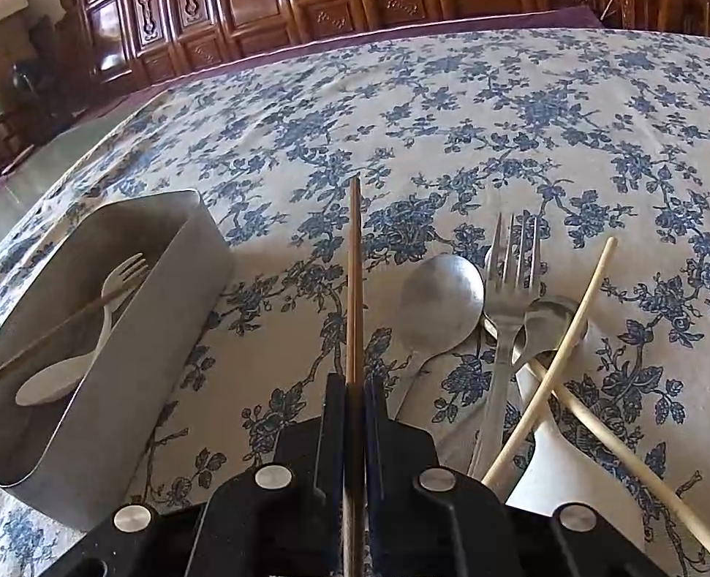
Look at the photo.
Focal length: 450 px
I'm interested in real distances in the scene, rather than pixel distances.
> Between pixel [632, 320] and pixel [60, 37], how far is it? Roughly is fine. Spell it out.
Two hundred twenty-five centimetres.
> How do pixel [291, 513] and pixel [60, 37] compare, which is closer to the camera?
Pixel [291, 513].
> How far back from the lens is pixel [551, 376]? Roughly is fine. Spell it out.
Sixteen centimetres.
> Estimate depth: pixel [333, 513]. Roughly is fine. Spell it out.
Seven centimetres.
